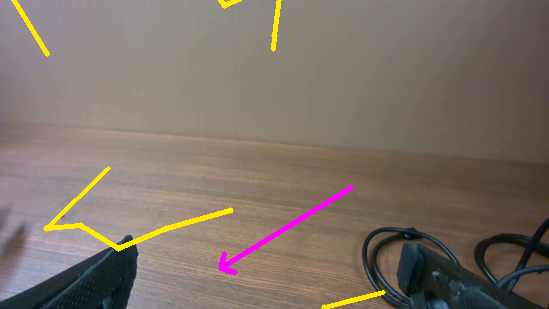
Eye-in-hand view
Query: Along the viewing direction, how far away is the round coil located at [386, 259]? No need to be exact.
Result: About 334 mm.
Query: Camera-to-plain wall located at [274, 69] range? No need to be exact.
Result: About 588 mm.
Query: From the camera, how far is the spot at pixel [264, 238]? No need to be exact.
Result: About 367 mm.
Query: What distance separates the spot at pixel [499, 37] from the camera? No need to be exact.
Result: About 494 mm.
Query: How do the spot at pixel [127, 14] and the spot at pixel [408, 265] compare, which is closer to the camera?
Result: The spot at pixel [408, 265].
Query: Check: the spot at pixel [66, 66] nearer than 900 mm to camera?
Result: Yes.
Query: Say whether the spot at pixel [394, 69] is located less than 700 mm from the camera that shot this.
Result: Yes.
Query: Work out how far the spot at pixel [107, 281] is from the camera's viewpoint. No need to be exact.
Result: About 77 mm.
